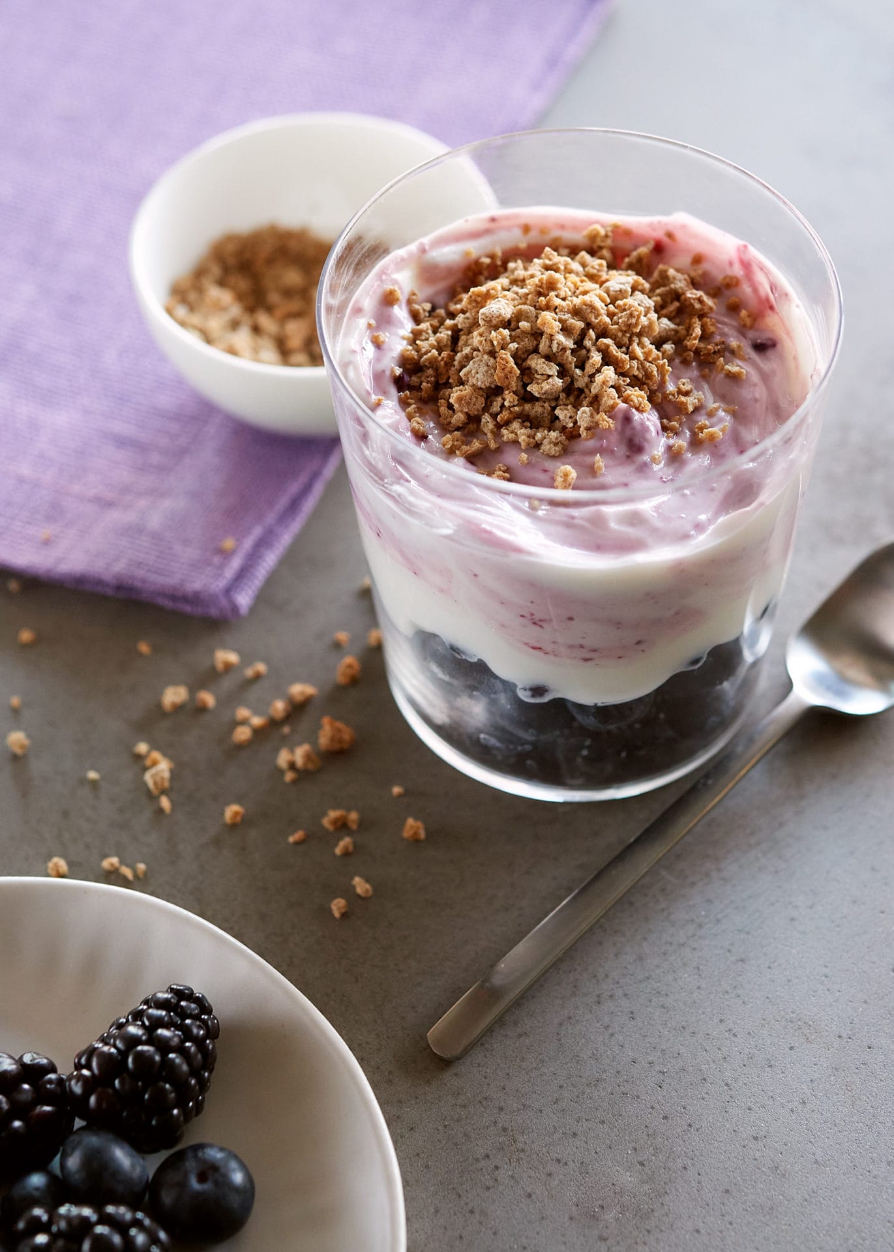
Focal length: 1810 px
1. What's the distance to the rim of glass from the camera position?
27.5 cm.
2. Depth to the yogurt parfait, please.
28.1 cm.
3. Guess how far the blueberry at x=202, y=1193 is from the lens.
26.9 cm.
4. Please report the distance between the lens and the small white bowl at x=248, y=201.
41.4 cm.
